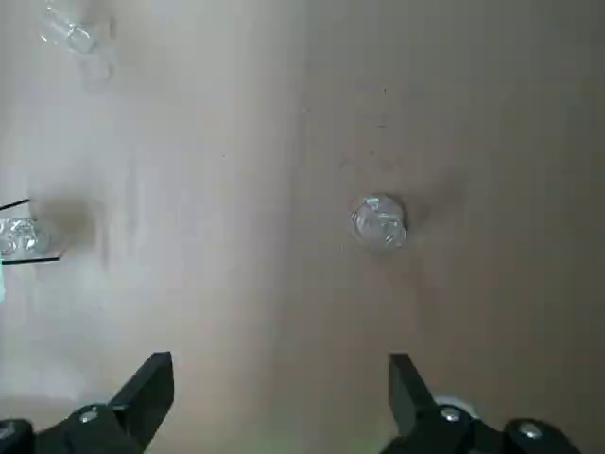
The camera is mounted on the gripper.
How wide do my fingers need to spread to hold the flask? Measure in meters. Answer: 0.08 m.
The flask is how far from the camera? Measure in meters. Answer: 0.60 m.
